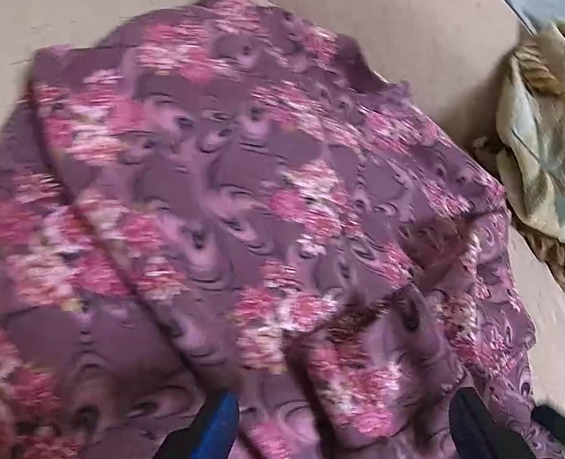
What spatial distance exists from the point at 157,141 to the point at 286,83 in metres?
0.126

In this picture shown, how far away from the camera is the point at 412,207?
0.322 m

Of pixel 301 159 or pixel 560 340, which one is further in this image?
pixel 560 340

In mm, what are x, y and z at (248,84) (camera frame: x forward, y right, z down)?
(251, -26, -102)

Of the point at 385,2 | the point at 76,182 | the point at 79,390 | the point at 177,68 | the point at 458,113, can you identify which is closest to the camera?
the point at 79,390

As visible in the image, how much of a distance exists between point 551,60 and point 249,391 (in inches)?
23.15

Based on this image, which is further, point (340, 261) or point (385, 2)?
point (385, 2)

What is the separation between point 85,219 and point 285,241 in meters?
0.113

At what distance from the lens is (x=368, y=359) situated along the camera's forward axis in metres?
0.185

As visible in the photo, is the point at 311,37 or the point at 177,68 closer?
the point at 177,68

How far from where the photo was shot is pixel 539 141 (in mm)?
455

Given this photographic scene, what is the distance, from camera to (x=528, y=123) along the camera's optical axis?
1.486 feet

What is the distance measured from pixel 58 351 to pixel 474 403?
153 mm

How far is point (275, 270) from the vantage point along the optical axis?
20.7 centimetres

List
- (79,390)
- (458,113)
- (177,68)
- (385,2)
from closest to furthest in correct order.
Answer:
1. (79,390)
2. (177,68)
3. (385,2)
4. (458,113)

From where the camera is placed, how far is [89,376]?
0.132 m

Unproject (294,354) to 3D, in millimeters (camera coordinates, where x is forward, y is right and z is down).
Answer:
(186, 5, 63)

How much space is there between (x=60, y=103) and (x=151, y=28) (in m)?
0.084

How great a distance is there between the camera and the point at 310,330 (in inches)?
7.82

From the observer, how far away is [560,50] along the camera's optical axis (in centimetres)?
41.0

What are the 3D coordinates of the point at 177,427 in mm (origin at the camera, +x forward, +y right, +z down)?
(141, -48, 81)

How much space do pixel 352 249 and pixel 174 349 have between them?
0.140 metres

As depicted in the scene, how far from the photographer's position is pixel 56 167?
0.519 feet
